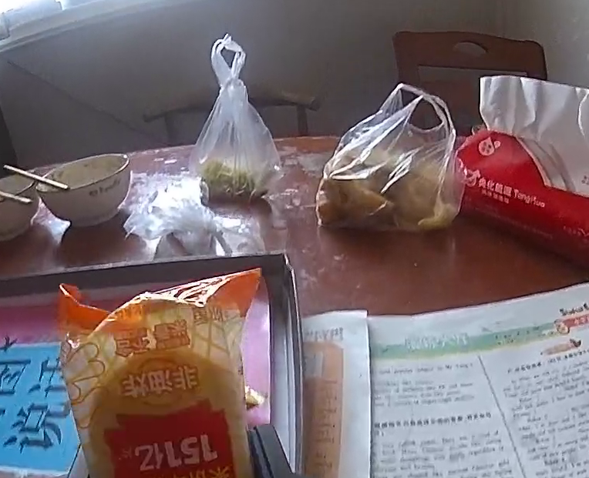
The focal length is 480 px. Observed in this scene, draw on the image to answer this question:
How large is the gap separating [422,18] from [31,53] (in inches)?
44.57

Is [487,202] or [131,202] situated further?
[131,202]

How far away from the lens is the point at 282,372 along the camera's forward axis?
0.272 meters

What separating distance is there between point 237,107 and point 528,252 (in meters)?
0.334

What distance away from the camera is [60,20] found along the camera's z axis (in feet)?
3.786

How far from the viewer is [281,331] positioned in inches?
11.84

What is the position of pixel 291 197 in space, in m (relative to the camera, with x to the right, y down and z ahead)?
(-0.002, -0.047, 0.535)

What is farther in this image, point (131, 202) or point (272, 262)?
point (131, 202)

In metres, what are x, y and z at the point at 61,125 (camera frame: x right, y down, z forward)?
(-0.685, -0.372, 1.292)

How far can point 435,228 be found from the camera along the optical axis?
0.442m

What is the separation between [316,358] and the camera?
29.8cm

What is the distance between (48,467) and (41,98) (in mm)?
1332

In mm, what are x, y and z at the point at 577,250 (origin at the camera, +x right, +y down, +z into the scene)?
(260, -1, 375)

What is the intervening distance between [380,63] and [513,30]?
419 millimetres

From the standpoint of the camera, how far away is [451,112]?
1130 millimetres

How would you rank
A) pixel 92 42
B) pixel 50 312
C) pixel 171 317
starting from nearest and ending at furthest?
1. pixel 171 317
2. pixel 50 312
3. pixel 92 42

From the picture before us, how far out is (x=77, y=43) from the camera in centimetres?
119.5

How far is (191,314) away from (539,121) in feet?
1.385

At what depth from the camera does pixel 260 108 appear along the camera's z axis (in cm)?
129.2

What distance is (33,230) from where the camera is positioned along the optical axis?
52.6cm

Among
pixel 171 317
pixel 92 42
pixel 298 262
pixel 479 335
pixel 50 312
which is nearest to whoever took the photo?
pixel 171 317

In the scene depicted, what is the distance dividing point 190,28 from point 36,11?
0.466 metres

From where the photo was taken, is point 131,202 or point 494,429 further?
point 131,202
